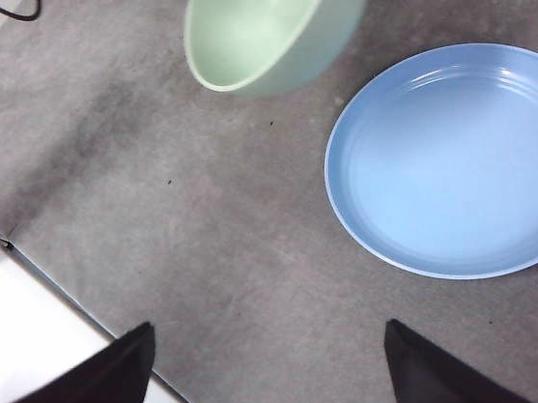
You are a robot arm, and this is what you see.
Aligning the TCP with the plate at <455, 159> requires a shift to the right.
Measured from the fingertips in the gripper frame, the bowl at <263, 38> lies 0.6 centimetres left, 9.0 centimetres up and 29.8 centimetres forward.
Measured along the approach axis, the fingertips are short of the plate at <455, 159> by 24.4 centimetres.
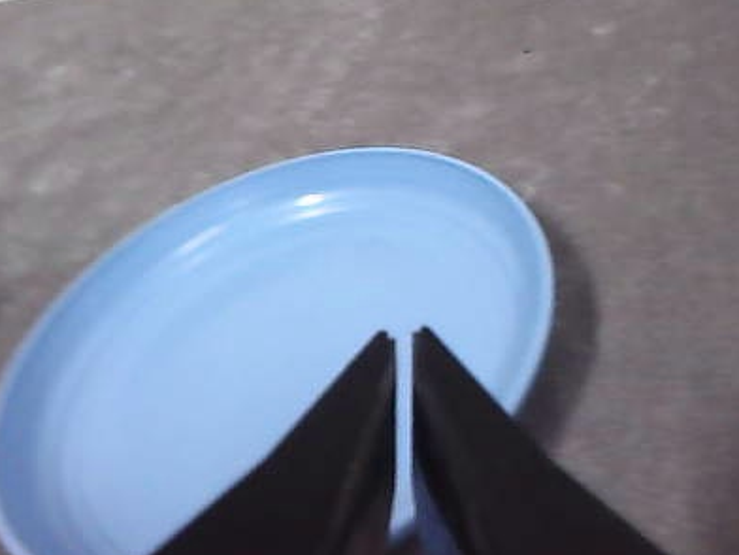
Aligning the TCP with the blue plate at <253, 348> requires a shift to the left.
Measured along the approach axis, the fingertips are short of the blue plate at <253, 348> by 16.9 centimetres.
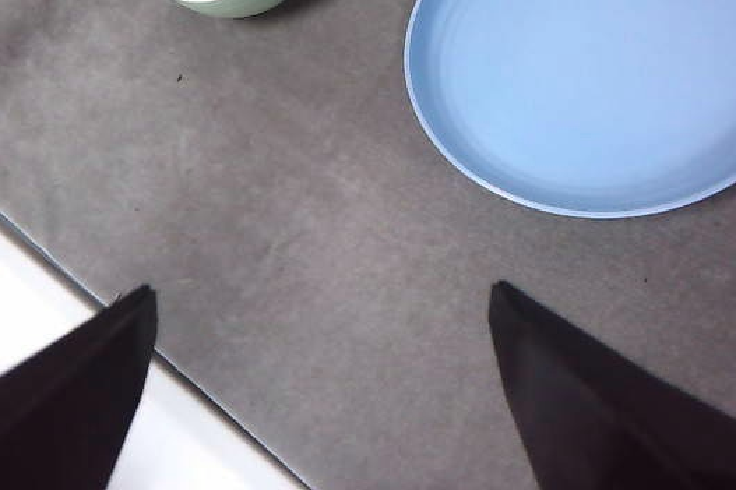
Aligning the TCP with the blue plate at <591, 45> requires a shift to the right.
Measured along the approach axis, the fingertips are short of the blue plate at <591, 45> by 24.5 centimetres.
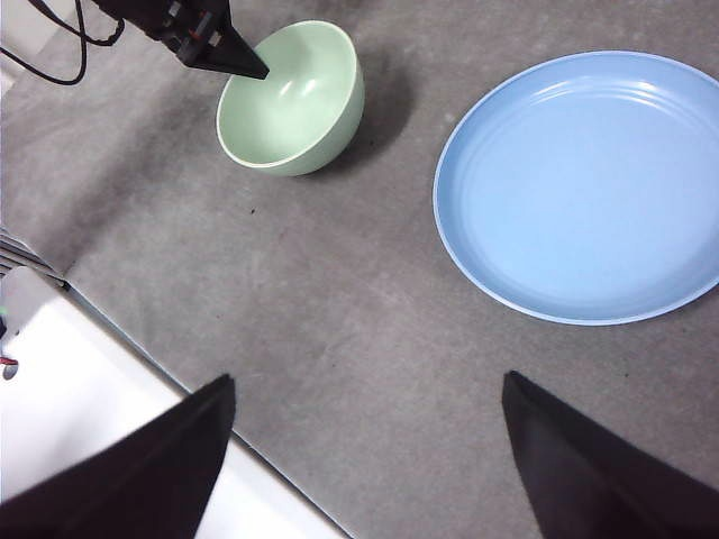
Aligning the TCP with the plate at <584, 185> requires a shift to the right.
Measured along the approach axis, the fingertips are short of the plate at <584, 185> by 24.5 centimetres.
